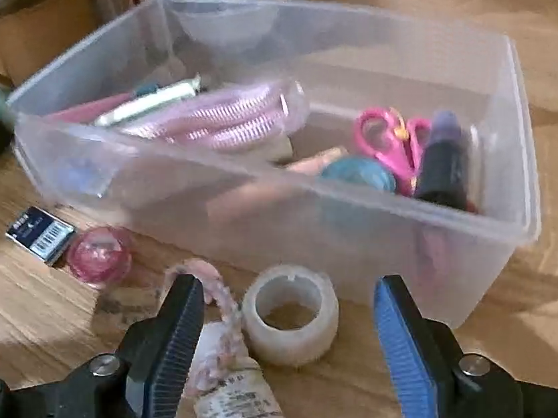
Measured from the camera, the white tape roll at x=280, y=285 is 17.2 cm away.
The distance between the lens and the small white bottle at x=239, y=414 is 12.2 cm.
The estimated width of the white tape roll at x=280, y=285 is 3.7 cm.
